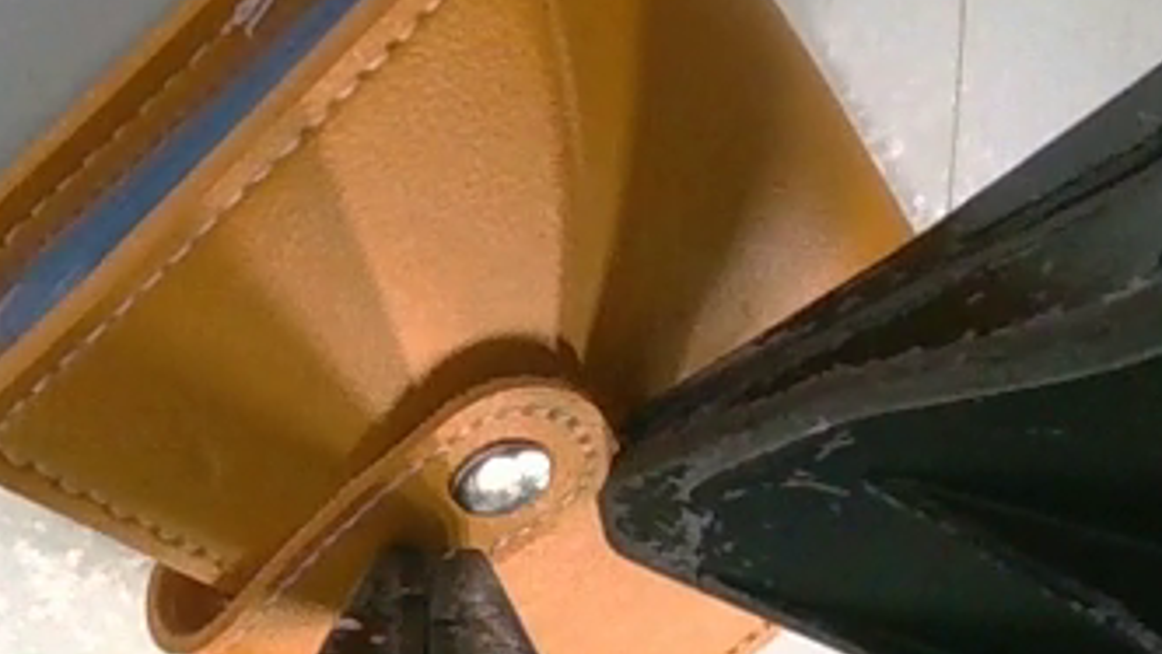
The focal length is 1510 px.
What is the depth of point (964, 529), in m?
0.118
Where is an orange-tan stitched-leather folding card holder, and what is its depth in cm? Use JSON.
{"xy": [463, 173], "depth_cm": 12.2}
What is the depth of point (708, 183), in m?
0.136
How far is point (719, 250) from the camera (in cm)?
14.1
